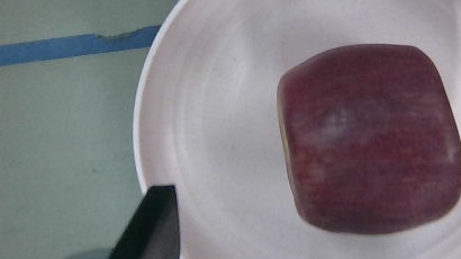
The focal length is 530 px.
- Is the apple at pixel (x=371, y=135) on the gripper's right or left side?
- right
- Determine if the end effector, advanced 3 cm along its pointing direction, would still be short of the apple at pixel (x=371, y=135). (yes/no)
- no
